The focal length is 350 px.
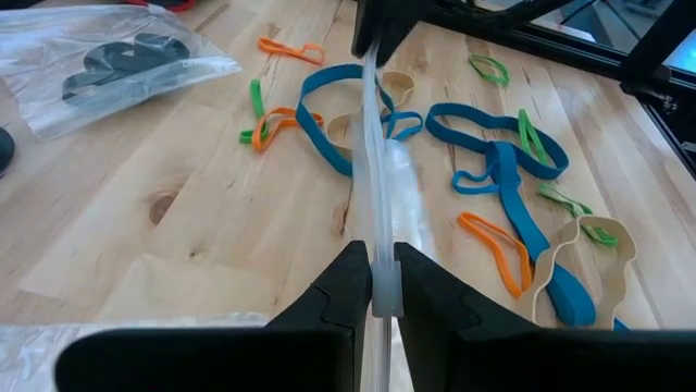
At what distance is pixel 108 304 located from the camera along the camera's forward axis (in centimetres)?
18.4

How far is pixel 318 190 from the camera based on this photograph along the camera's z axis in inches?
10.51

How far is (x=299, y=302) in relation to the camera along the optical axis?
0.067 meters

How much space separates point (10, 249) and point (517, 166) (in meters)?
0.356

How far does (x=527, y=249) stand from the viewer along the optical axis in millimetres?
266

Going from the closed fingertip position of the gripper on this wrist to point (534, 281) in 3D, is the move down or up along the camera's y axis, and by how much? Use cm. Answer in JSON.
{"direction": "down", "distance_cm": 3.8}

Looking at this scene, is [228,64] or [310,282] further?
[228,64]

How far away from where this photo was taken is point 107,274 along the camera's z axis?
0.193 metres

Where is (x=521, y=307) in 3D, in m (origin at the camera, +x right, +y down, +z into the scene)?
(0.114, 0.072, 0.233)

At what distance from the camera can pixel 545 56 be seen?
0.535 metres

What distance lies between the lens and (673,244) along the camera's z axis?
314 mm

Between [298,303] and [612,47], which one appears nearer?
[298,303]

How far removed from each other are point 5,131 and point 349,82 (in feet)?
0.918

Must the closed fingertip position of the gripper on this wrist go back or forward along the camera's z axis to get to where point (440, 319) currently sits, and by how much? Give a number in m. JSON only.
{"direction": "back", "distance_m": 0.044}

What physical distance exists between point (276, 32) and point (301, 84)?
0.348ft

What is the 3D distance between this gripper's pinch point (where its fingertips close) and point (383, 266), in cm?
1.5

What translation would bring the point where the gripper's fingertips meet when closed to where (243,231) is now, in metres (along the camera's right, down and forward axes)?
(-0.081, 0.002, 0.120)

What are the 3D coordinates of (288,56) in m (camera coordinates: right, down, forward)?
(-0.068, -0.155, 0.380)

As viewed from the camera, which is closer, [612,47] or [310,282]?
[310,282]

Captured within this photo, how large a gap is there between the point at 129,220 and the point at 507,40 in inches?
21.49

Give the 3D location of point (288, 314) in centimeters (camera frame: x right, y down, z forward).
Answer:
(-1.1, 2.1, 6.3)

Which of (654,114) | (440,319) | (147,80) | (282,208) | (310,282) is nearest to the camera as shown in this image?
(440,319)

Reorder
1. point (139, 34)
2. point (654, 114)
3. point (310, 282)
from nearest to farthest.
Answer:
1. point (310, 282)
2. point (139, 34)
3. point (654, 114)

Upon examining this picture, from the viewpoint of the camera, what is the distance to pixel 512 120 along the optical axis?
37.3cm

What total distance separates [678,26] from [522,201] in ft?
1.403

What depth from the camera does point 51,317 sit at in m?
0.174

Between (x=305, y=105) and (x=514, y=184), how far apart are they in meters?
0.203
